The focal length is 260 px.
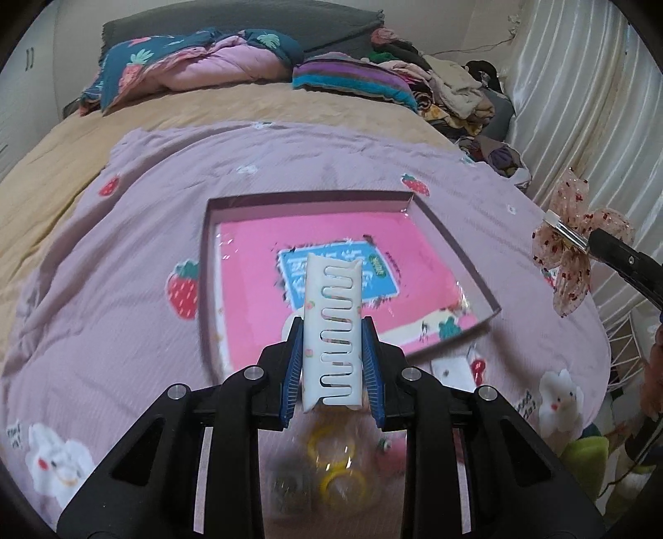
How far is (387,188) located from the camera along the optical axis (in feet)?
1.42

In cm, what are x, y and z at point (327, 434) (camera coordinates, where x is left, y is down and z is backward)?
(0.3, 13.7, -17.3)

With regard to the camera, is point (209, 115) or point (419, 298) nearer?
point (419, 298)

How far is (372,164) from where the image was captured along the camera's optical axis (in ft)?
1.59

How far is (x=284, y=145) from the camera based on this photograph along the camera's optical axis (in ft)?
1.53

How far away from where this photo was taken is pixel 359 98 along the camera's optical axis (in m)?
0.97

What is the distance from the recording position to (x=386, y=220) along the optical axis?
0.38 meters

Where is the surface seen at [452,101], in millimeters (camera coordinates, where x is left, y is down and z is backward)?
(-814, -1088, -1313)

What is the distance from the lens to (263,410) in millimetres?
64

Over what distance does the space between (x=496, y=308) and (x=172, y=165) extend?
538 mm

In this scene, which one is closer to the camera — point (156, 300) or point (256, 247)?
point (156, 300)

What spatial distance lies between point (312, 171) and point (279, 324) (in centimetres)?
28.0

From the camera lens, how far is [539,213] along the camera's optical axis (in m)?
0.53

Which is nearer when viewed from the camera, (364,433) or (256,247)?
(364,433)

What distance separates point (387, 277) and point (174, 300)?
0.778 ft

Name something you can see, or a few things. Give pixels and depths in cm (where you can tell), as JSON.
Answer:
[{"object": "white comb-toothed hair clip", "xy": [332, 327], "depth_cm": 11.0}, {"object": "bow", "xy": [569, 249]}]

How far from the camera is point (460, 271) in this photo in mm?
310

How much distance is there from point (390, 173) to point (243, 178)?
0.910ft
